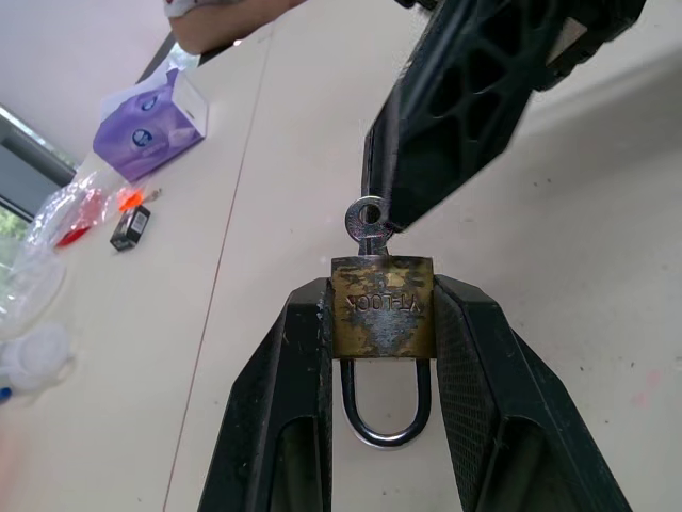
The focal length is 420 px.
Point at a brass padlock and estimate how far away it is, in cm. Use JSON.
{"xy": [382, 292], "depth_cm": 9.4}
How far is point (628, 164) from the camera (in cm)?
19.5
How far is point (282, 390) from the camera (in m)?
0.063
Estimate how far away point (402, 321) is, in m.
0.092
